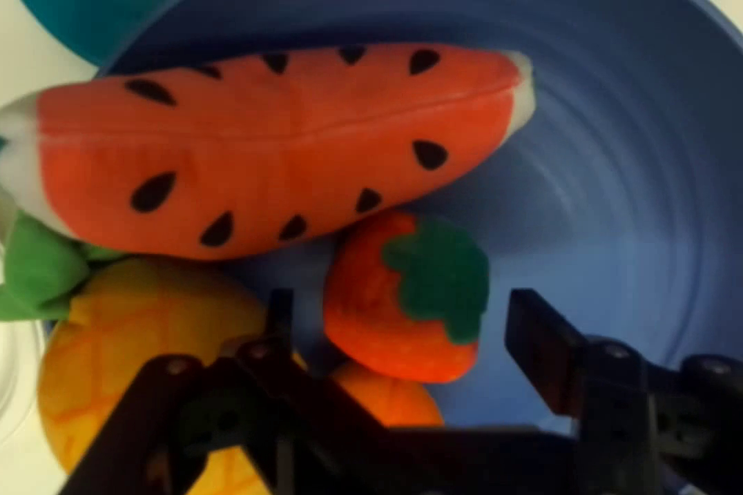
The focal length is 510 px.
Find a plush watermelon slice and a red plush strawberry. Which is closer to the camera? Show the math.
Plush watermelon slice: at (287, 152), depth ≈ 12.6 cm
Red plush strawberry: at (370, 311), depth ≈ 16.2 cm
Comparison: 12.6 < 16.2
Answer: plush watermelon slice
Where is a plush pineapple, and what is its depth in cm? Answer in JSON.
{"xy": [135, 345], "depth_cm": 14.3}
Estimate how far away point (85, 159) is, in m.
0.112
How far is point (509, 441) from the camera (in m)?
0.093
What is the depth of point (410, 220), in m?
0.168
